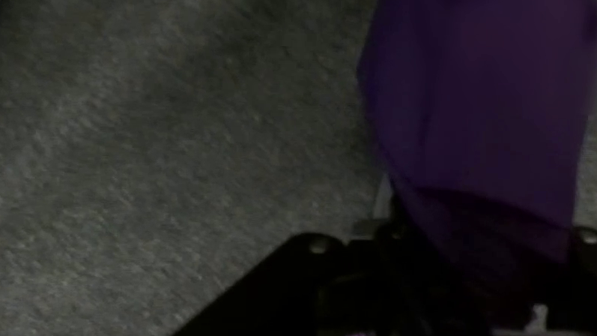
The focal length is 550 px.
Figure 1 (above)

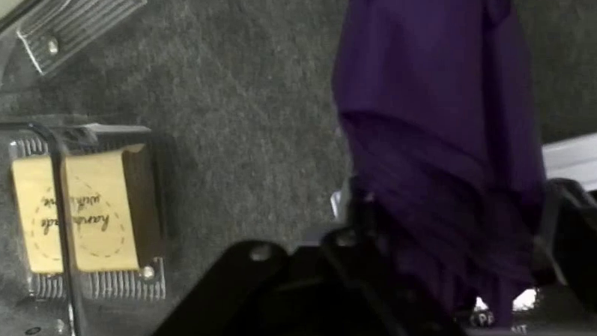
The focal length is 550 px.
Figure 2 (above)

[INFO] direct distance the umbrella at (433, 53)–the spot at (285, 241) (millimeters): 129
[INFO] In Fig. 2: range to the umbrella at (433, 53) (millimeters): 146
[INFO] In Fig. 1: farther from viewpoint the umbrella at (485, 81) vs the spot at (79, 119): spot at (79, 119)
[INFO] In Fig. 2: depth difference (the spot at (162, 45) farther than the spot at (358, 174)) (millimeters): 99
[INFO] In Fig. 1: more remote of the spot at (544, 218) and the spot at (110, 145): spot at (110, 145)
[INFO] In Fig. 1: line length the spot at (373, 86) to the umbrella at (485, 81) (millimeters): 26
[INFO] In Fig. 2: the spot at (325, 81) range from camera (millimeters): 231
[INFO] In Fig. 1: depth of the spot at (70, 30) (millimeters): 156
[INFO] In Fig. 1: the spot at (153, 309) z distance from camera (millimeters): 185
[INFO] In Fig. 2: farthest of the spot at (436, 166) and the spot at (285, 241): spot at (285, 241)
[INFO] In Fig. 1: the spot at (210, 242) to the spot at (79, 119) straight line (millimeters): 52
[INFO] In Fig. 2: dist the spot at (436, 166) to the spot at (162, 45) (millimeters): 153
